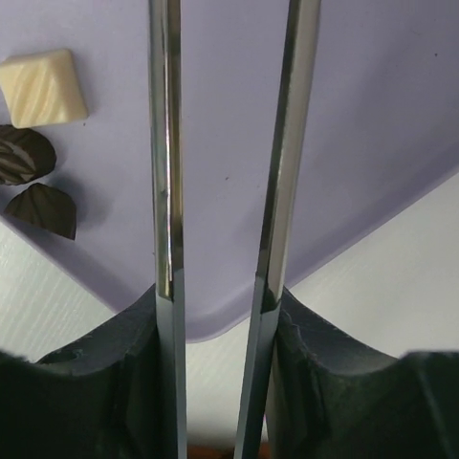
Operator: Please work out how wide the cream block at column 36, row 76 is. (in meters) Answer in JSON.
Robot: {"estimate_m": 0.027}
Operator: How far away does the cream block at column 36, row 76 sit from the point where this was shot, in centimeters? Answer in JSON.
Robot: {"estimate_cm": 14.9}
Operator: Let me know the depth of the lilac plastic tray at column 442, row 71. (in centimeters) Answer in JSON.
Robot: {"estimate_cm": 15.1}
